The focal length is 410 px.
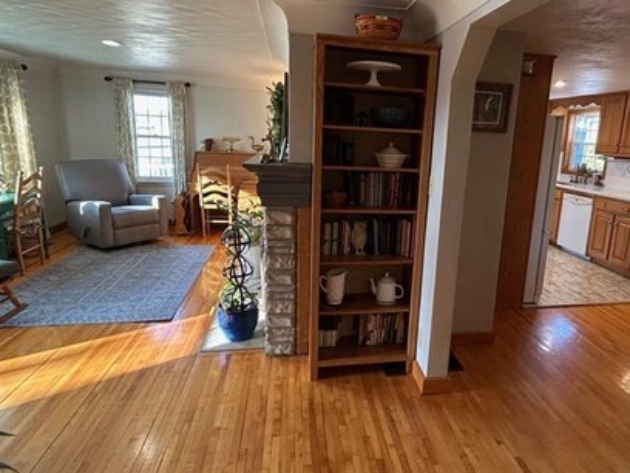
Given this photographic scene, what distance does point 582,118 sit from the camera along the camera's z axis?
5.57 m

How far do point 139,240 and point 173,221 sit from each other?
0.94 meters

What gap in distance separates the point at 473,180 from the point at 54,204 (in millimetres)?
5682

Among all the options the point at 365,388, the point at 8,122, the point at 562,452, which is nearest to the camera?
the point at 562,452

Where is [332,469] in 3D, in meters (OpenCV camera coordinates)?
(0.10, 1.06, 1.92)

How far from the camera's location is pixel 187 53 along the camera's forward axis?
14.8ft

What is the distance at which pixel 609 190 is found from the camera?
4.96m

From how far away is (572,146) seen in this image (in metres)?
5.81

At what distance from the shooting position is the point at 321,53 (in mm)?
2131

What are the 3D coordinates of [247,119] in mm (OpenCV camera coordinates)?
(-985, -1844, 6567)

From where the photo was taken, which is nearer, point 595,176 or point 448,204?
point 448,204

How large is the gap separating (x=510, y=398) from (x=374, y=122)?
1843 millimetres

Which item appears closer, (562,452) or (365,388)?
(562,452)

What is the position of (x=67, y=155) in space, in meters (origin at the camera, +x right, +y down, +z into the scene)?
(-3.47, -1.19, 6.44)

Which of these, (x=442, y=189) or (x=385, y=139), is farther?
(x=385, y=139)

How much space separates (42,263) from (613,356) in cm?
548

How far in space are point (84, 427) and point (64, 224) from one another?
4.71 metres

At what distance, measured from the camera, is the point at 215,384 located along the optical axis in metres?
2.61

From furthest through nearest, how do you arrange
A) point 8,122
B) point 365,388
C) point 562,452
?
point 8,122 → point 365,388 → point 562,452

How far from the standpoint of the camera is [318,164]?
230 cm

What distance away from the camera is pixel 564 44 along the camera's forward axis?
2642 millimetres

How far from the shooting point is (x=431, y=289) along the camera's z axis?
2317mm

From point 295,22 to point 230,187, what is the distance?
3651 mm
